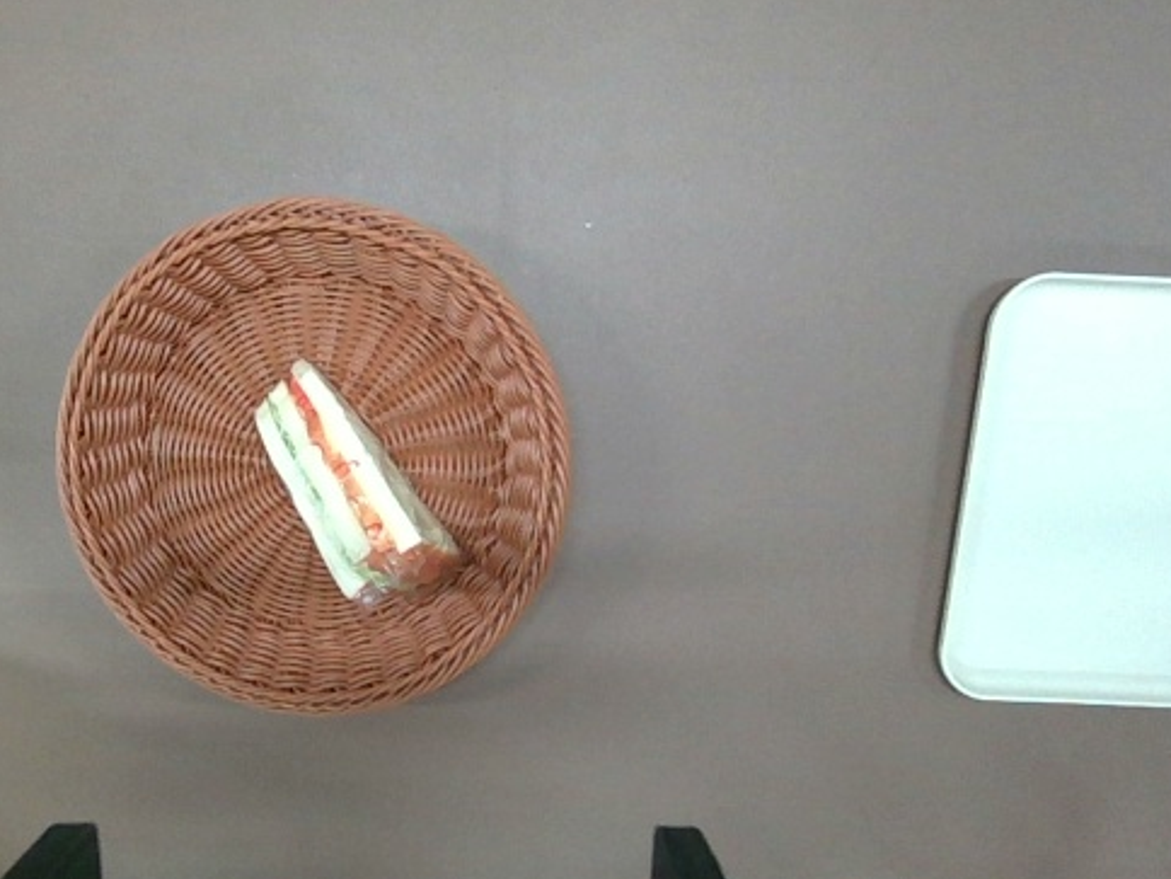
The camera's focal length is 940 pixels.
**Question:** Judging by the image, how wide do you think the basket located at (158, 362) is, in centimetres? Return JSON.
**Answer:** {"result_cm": 29.3}

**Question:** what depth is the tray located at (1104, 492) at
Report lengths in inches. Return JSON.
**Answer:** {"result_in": 22.7}

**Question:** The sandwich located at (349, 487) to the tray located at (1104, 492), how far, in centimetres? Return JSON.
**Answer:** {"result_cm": 46.5}

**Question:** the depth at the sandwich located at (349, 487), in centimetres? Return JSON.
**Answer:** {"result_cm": 49.1}

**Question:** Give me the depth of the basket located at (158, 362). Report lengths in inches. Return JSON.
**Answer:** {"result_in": 22.1}

